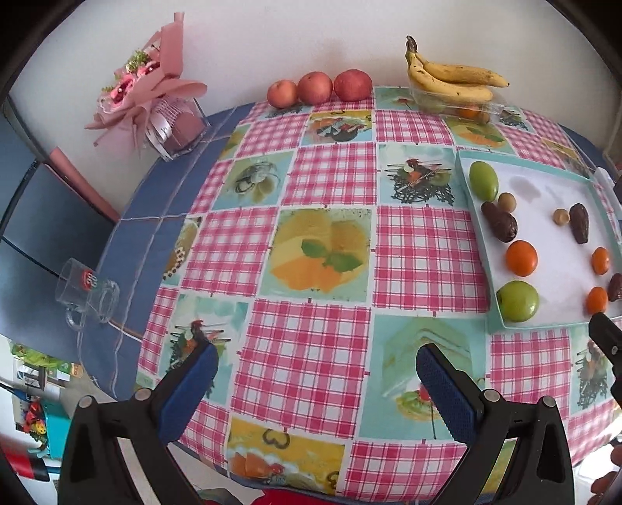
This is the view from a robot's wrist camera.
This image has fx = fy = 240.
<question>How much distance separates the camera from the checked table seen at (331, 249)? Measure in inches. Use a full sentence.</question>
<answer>The checked table seen at (331, 249) has a depth from the camera of 10.0in.</answer>
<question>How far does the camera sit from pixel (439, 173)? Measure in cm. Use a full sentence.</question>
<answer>Pixel (439, 173) has a depth from the camera of 26.5cm.</answer>
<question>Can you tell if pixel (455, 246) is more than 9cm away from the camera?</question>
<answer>yes</answer>
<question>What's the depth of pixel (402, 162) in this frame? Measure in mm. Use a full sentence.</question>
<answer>The distance between the lens and pixel (402, 162) is 284mm.</answer>
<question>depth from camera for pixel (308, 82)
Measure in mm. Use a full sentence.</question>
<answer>The z-distance from the camera to pixel (308, 82) is 362mm.</answer>
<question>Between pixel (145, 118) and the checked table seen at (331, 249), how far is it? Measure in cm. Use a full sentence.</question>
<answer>Measured point to point, the checked table seen at (331, 249) and pixel (145, 118) are 42.1cm apart.</answer>
